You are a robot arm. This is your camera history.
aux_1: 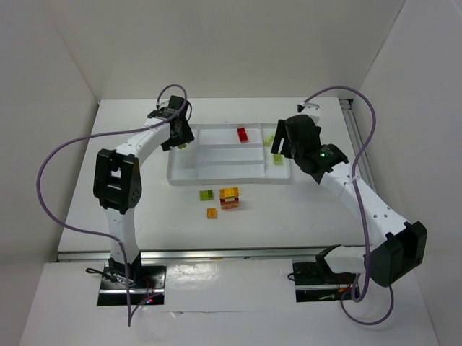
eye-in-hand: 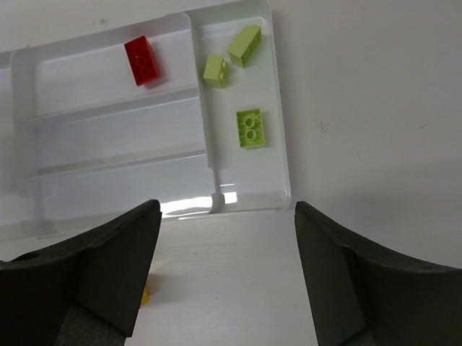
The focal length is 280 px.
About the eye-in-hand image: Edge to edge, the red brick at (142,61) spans 4 centimeters.
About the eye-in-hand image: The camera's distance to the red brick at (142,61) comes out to 38 centimeters.
